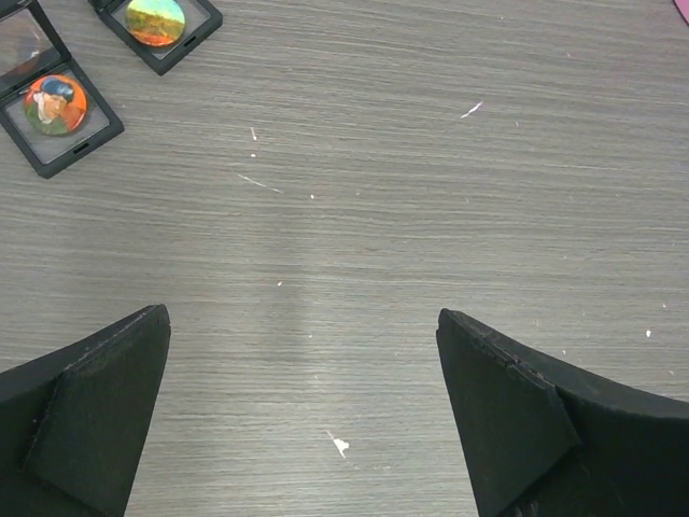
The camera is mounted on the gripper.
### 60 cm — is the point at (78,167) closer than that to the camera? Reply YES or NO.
YES

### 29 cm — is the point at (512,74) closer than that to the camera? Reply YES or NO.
NO

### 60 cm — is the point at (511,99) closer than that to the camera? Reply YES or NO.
YES

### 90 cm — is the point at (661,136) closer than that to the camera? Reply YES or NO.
YES

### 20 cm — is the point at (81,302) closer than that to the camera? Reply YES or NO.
NO

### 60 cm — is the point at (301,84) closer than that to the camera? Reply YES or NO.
YES

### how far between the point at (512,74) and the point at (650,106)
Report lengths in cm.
13.7 cm

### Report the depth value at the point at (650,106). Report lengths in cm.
44.4 cm

